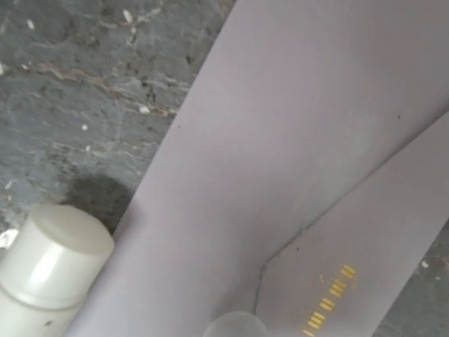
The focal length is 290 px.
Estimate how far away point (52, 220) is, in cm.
8.1
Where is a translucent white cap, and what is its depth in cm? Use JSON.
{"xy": [47, 270], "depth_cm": 7.9}
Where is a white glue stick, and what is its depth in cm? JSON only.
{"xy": [15, 322], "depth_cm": 7.9}
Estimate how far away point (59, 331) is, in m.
0.089
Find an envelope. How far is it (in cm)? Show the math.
Position in the image: (353, 102)
Edges: (146, 173), (392, 304)
Span in the image = sqrt((392 - 146)**2 + (304 - 173)**2) = 279 px
Real span ~ 11.0 cm
Distance = focal length * real span / span in the image = 290 * 11.0 / 279 = 11.4 cm
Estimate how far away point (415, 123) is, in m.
0.111
